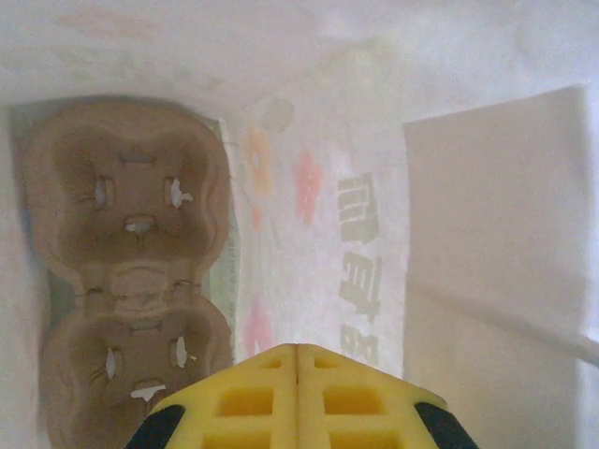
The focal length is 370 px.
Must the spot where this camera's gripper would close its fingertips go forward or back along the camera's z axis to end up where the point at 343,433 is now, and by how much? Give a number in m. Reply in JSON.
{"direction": "back", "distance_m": 0.035}

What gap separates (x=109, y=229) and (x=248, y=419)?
215 millimetres

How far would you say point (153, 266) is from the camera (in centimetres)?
22.4

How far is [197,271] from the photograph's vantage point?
0.757ft

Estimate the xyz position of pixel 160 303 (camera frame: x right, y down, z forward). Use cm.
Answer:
(-8.5, 4.9, 23.2)

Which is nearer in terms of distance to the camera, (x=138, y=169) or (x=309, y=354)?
(x=309, y=354)

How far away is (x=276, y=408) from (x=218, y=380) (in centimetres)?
1.5

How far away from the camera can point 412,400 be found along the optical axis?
63mm

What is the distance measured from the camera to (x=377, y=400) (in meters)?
0.067

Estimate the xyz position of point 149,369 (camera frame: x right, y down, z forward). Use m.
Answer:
(-0.107, 0.107, 0.271)

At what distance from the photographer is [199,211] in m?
0.229

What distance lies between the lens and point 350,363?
0.257 feet

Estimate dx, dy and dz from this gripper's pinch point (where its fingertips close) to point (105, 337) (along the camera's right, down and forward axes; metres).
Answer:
(-0.127, 0.040, 0.152)

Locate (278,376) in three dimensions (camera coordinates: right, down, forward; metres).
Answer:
(-0.003, 0.030, 0.073)

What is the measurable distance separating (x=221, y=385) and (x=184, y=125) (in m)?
0.184

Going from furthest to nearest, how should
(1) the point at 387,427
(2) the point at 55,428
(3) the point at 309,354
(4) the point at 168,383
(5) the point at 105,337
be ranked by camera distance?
1. (4) the point at 168,383
2. (5) the point at 105,337
3. (2) the point at 55,428
4. (3) the point at 309,354
5. (1) the point at 387,427

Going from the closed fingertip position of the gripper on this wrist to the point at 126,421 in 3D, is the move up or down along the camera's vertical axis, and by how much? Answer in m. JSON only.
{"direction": "down", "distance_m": 0.099}

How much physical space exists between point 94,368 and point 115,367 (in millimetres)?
19

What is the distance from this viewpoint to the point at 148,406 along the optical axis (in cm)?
26.2

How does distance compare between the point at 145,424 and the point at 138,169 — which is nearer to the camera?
the point at 145,424

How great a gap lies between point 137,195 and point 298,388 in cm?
21.3

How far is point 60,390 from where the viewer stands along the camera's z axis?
0.216 metres

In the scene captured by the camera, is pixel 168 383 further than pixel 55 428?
Yes

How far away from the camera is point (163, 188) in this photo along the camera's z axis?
0.251 meters

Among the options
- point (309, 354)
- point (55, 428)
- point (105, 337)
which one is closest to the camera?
point (309, 354)

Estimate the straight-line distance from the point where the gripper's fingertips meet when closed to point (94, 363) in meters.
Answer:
0.206

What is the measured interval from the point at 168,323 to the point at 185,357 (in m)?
0.029
